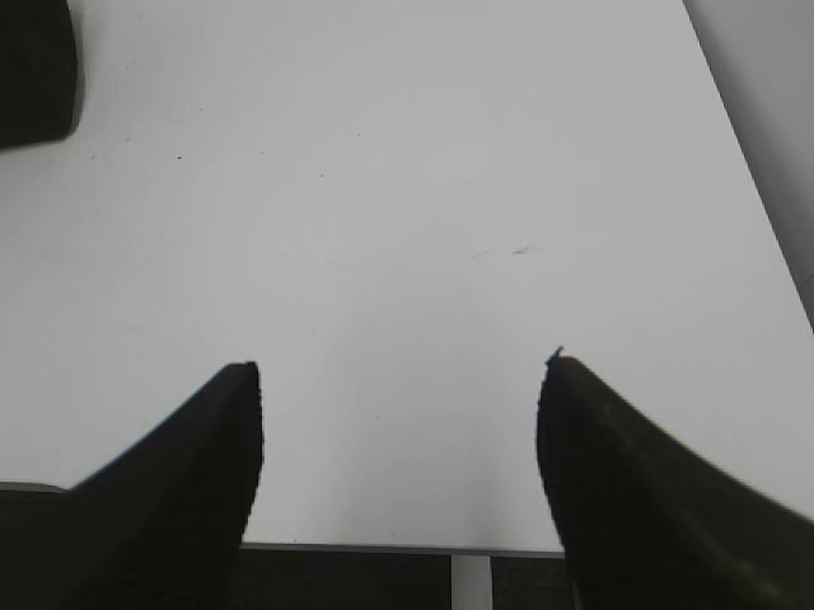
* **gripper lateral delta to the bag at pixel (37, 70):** 21.6cm to the left.
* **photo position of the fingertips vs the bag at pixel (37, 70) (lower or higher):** Lower.
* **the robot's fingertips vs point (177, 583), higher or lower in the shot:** Higher.
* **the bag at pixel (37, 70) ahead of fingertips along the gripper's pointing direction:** 30.5cm.
